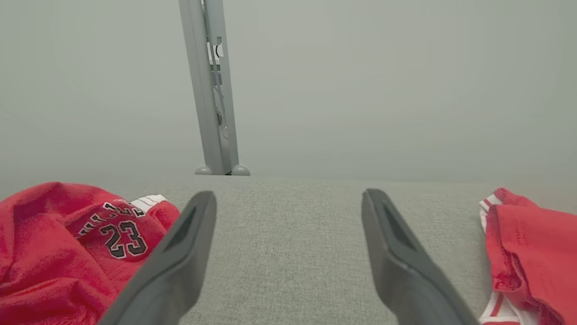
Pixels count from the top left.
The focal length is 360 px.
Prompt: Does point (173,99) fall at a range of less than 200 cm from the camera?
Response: Yep.

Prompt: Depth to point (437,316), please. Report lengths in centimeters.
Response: About 6.7 cm.

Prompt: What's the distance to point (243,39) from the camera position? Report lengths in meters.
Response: About 0.662 m.

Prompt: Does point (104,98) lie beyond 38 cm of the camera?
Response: Yep.

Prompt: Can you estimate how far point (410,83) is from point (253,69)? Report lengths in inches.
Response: About 11.3 in.

